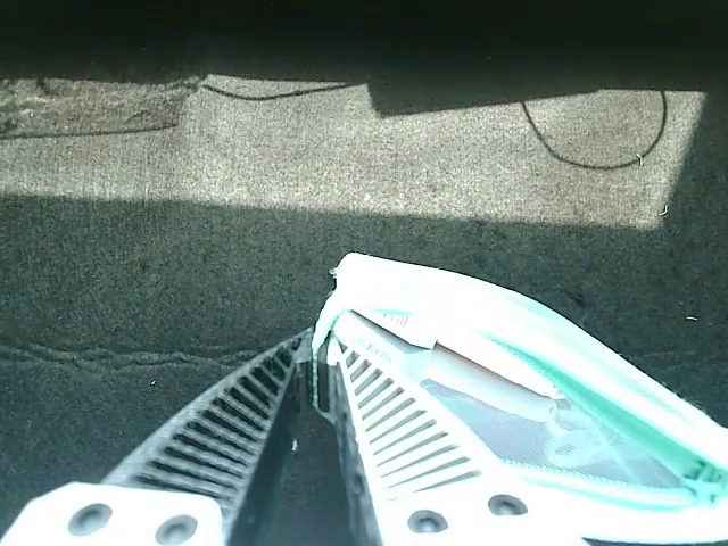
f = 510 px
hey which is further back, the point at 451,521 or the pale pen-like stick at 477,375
pale pen-like stick at 477,375
